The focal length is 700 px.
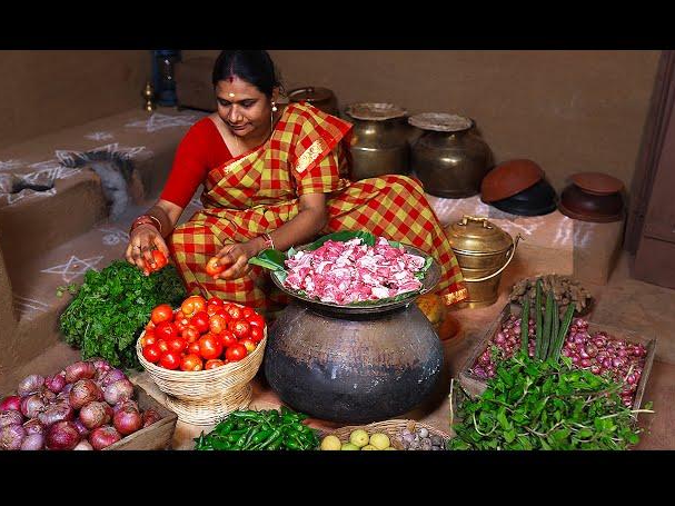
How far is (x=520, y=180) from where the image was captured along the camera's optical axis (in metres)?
4.94

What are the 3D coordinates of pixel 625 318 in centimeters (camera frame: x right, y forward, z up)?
(174, 427, -40)

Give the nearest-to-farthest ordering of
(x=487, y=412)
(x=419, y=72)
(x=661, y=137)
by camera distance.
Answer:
1. (x=487, y=412)
2. (x=661, y=137)
3. (x=419, y=72)

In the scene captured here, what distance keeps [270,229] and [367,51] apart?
2.68 meters

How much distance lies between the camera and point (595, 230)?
481 centimetres

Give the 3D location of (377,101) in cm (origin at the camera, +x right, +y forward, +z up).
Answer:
(33, 590, 127)

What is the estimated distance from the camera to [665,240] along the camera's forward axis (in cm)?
454

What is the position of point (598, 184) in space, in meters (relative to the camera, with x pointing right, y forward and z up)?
(1.80, 4.85, 0.47)

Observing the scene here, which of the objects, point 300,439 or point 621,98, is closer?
point 300,439

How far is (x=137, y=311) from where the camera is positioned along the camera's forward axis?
3.35 m

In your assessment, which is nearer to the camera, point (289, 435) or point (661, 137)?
point (289, 435)

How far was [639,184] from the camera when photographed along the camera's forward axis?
4.92 meters

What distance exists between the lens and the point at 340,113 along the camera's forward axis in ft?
19.8

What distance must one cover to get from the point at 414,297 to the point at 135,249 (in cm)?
126

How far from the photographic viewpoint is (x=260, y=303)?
364 cm

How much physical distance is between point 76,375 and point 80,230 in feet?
5.27

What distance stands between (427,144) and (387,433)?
9.44 ft

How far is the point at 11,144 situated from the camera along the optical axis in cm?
498

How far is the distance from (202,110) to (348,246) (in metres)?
3.27

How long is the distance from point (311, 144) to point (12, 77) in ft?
8.83

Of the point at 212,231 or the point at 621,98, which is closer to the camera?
the point at 212,231

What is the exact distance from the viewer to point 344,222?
3.73m

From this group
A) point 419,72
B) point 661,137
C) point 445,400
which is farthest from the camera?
point 419,72
